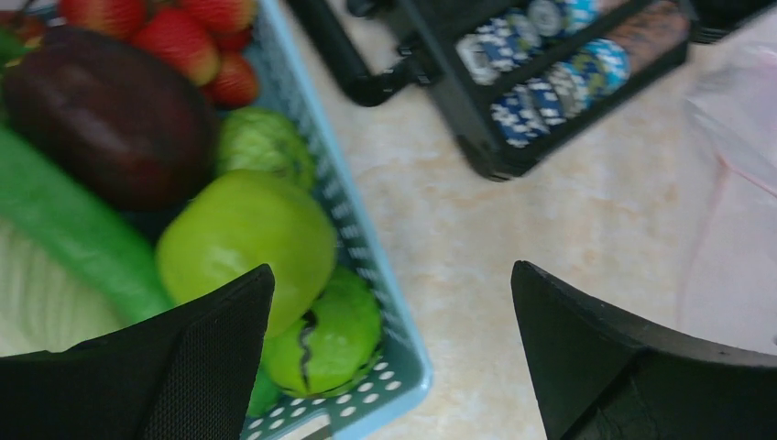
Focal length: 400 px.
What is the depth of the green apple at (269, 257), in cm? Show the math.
Real size ≈ 7.0 cm
Edge pixels: (177, 218), (326, 282)
Size in pixels = √((326 - 177)² + (282 - 218)²) = 162 px
Depth = focal length · real size / size in pixels = 400 · 7.0 / 162 = 17.3 cm
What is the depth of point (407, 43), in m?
0.272
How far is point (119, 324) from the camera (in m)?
0.193
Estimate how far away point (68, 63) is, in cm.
15.3
